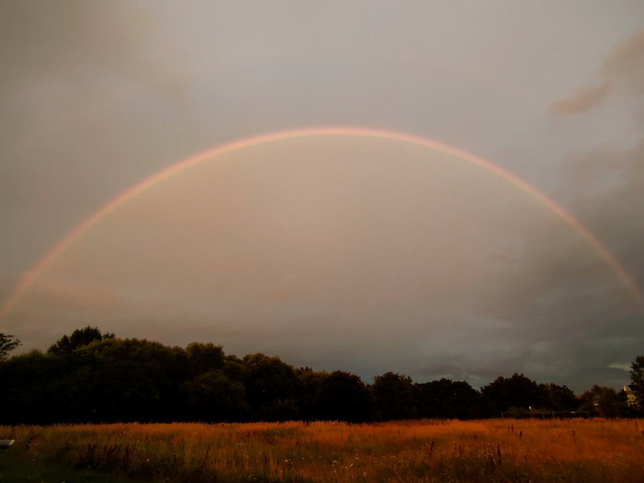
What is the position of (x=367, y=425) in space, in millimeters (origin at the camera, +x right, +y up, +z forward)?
(2665, -10727, 22731)

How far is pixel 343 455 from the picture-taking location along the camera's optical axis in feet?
41.4

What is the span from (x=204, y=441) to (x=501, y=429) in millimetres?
13796

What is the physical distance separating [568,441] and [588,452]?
9.07ft

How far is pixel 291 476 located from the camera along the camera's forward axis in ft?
31.5

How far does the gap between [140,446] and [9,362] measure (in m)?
32.4

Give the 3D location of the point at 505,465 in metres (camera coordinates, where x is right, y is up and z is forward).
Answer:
(4.34, -5.31, 9.18)

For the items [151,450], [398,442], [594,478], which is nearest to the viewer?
[594,478]

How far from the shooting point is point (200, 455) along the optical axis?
1171 cm

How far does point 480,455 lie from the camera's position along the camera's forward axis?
1020 cm

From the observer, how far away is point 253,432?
18813mm

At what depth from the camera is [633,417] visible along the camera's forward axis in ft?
85.7

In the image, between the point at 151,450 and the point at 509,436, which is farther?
the point at 509,436

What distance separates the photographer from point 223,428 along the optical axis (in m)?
20.4

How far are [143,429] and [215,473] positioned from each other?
10.7m

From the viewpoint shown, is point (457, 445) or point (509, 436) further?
point (509, 436)

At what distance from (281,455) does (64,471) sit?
231 inches

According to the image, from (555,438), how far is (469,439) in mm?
3035

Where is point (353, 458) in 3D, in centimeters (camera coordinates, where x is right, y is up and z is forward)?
(95, -657, 1184)

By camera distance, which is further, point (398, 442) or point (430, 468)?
point (398, 442)

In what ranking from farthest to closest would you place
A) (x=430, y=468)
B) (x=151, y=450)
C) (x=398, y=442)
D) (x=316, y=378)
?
(x=316, y=378)
(x=398, y=442)
(x=151, y=450)
(x=430, y=468)

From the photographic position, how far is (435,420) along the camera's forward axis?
29893 millimetres

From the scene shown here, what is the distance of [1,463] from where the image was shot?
984 centimetres
